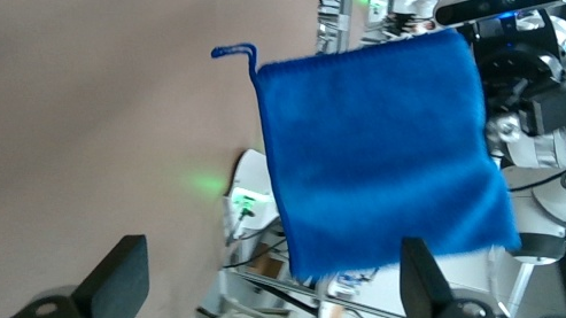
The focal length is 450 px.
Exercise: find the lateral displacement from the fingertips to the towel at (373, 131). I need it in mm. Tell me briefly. Probably 54 millimeters right.
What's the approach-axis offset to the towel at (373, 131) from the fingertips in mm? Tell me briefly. Roughly 111 millimeters.
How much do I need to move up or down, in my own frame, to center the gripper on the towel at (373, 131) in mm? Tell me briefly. Shift 32 millimeters up to line up.
